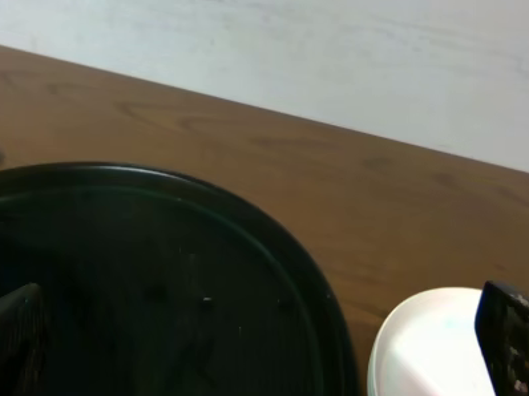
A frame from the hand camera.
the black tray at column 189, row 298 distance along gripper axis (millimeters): 176
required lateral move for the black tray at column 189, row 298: left
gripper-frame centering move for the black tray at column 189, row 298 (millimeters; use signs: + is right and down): -50, 153
